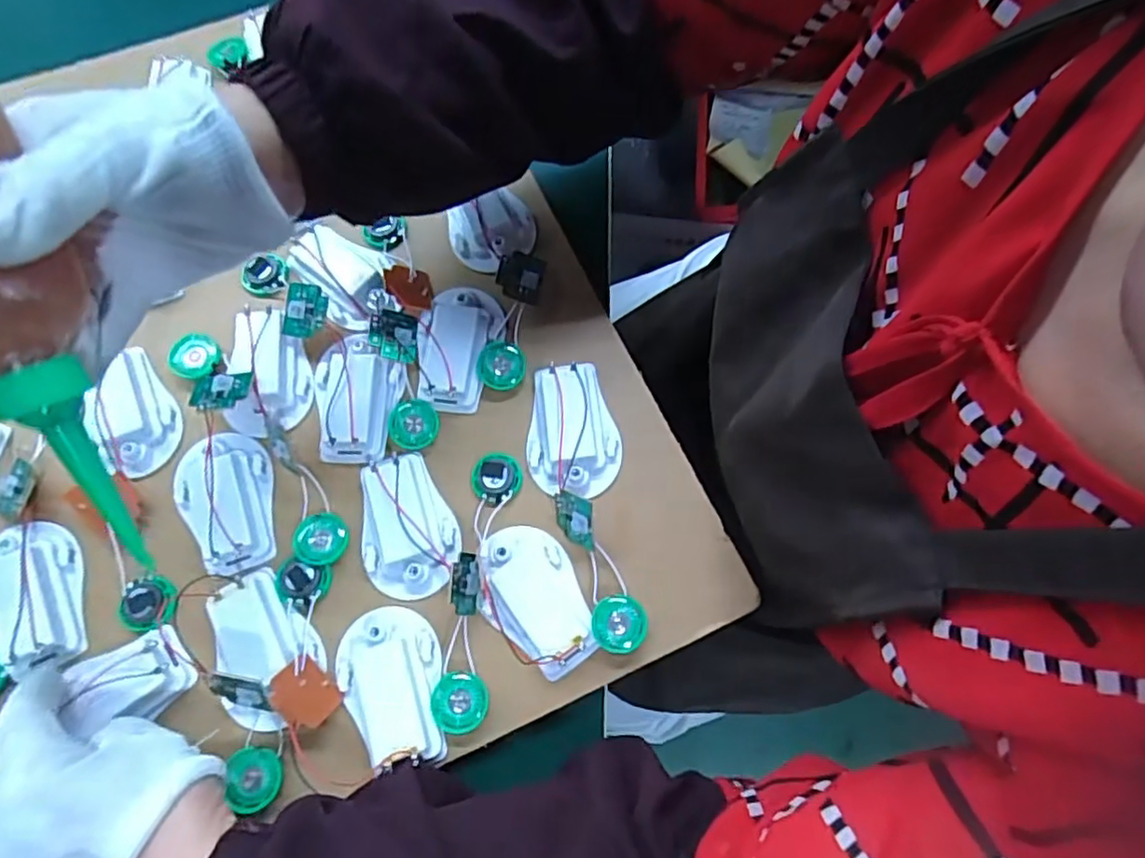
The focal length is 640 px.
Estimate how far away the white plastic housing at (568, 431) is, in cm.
36.7
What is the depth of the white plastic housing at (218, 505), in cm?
36.1
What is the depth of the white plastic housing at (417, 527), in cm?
35.4
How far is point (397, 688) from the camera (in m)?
0.318
